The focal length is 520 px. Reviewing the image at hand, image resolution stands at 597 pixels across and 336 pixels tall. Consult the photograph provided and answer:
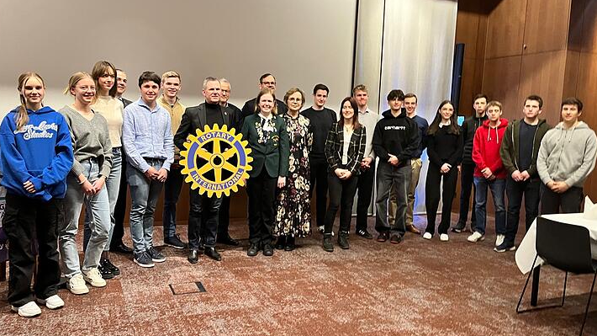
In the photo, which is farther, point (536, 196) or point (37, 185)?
point (536, 196)

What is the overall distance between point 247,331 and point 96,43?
380 centimetres

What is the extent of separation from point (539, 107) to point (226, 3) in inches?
142

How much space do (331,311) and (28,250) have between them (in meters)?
1.92

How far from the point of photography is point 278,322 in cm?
320

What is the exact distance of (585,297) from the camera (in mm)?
3966

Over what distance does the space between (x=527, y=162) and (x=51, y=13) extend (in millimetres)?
4982

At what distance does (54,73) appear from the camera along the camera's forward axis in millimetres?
5340

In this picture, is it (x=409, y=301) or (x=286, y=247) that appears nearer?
(x=409, y=301)

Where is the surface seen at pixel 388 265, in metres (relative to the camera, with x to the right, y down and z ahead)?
(0.79, 0.85, 4.57)

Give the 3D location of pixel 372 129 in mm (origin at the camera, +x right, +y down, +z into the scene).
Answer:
(784, -412, 5554)

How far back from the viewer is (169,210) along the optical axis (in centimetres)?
486

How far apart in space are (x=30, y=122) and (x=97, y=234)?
94 centimetres

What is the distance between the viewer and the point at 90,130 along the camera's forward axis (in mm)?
3449

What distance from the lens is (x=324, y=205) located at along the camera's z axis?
5.81 metres

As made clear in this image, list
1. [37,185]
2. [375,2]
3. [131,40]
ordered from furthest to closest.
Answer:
[375,2]
[131,40]
[37,185]

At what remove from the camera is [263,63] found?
637 cm

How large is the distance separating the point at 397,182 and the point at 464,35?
12.0ft

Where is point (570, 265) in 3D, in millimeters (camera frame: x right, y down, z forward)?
(1681, 603, 3233)

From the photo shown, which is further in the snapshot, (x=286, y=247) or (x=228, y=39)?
(x=228, y=39)

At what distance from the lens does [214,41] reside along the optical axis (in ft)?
19.9

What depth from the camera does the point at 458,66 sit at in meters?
7.66

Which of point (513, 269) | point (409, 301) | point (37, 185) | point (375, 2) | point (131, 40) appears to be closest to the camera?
point (37, 185)
